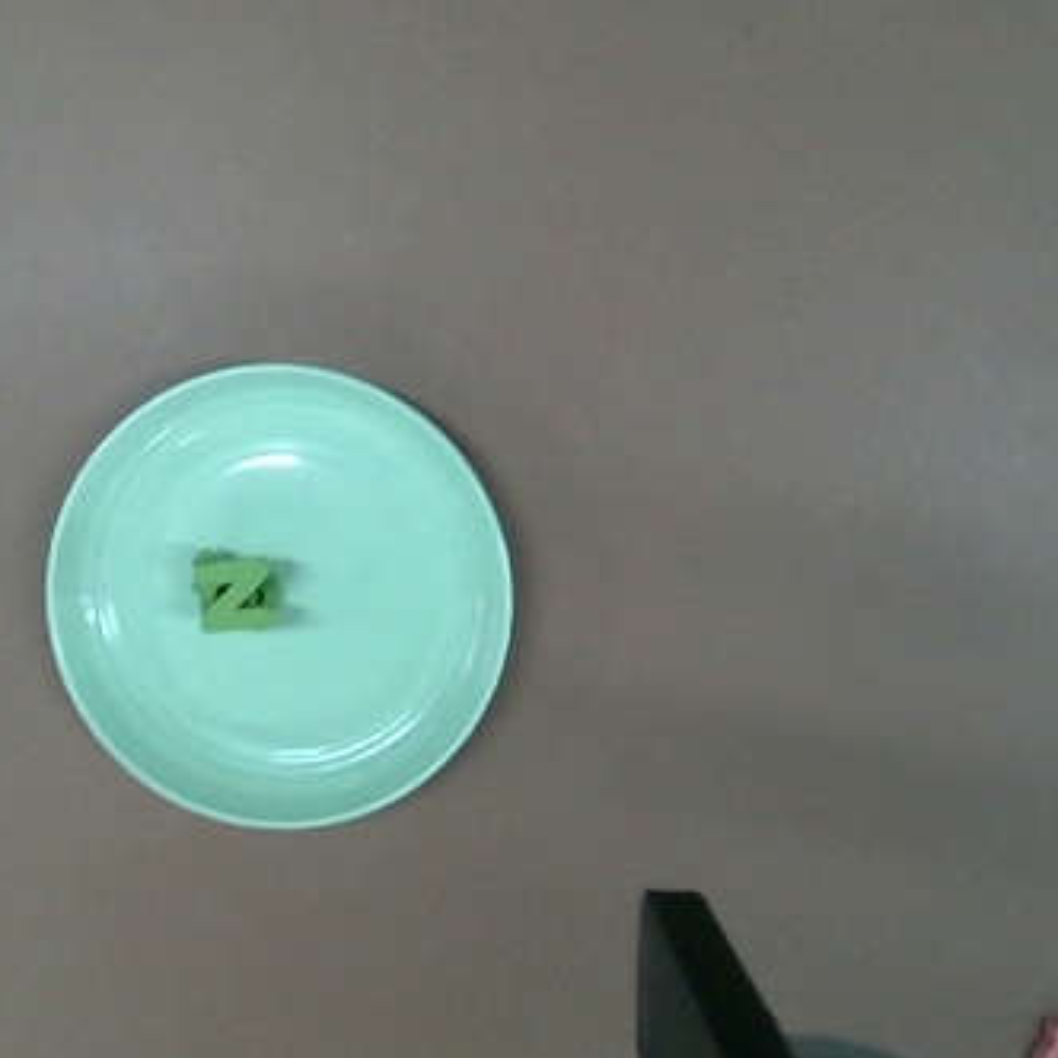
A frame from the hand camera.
Edge to edge, the green plate spans 0.199 m.
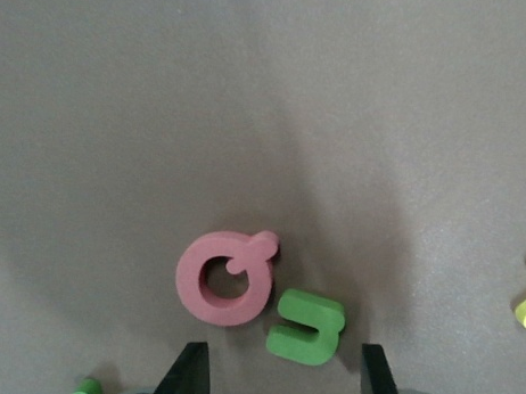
Edge to edge, the pink letter spans 0.032 m.
